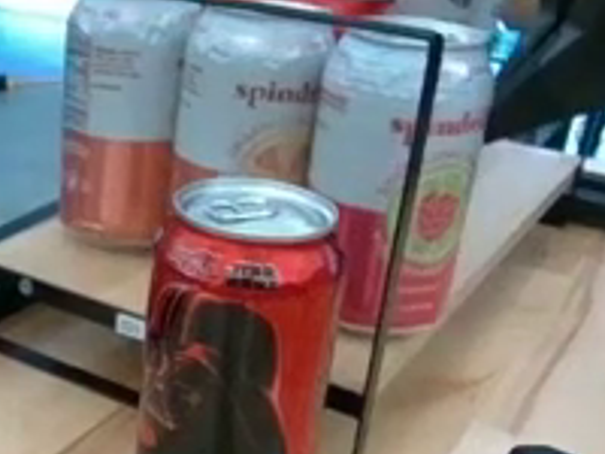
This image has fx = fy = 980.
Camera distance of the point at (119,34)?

41.5 centimetres

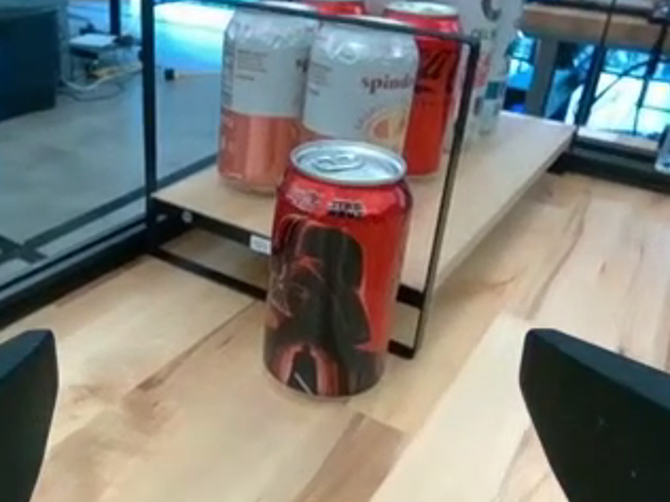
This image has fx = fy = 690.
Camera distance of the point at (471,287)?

48.3 centimetres

